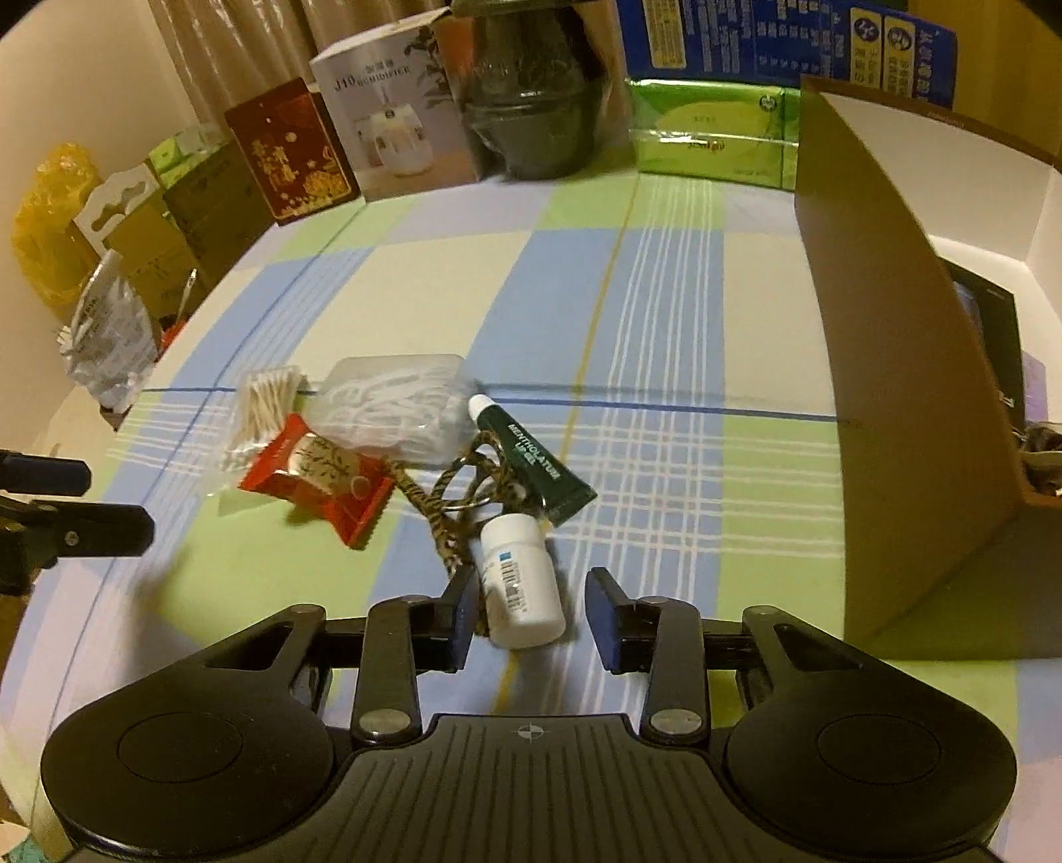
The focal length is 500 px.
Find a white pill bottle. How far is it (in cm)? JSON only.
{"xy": [522, 585], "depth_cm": 17.0}
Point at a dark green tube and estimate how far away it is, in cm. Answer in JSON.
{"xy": [535, 462], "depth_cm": 22.3}
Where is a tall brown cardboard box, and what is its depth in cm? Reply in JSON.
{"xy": [883, 399], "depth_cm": 14.6}
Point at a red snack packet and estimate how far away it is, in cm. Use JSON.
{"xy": [319, 482], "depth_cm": 21.9}
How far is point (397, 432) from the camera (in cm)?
24.0
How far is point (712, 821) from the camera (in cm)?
4.0
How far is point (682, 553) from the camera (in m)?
0.19
